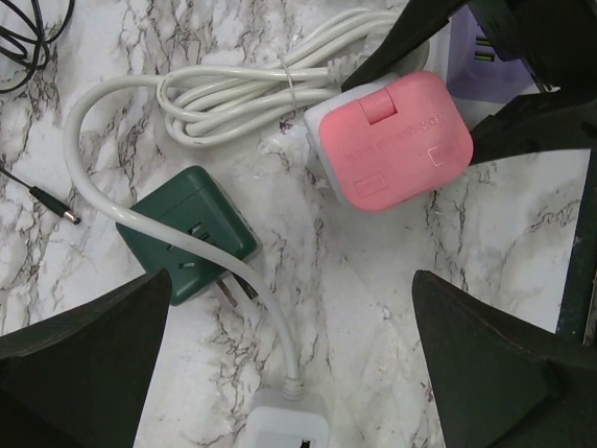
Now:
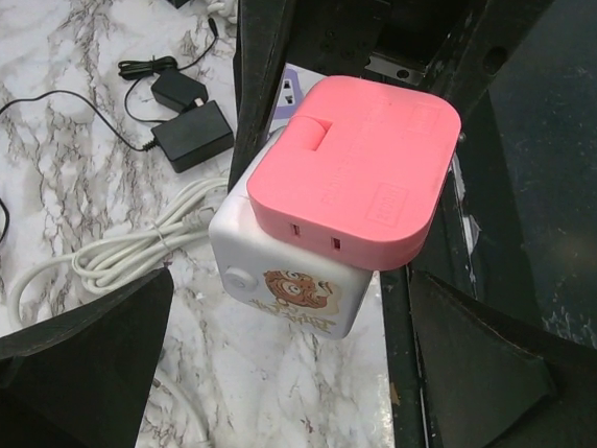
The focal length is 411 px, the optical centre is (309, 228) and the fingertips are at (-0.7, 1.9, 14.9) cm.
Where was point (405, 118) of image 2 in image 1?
out of view
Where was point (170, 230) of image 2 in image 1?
[304, 77]
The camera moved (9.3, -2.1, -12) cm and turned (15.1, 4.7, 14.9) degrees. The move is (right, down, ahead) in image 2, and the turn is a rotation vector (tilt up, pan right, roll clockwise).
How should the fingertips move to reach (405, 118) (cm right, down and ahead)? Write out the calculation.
Same point in image 1: out of view, so can't triangulate
Depth by eye ≈ 13.3 cm
Right of the camera = (x - centre x) * depth / focal length = (405 - 309) * 13.3 / 411 = 3.1 cm
Down from the camera = (y - centre y) * depth / focal length = (118 - 228) * 13.3 / 411 = -3.6 cm
From the fingertips = (right, down, depth) - fingertips = (3.1, -3.6, 13.3) - (-0.7, 1.9, 14.9) = (3.8, -5.5, -1.6) cm
Between the fingers? no
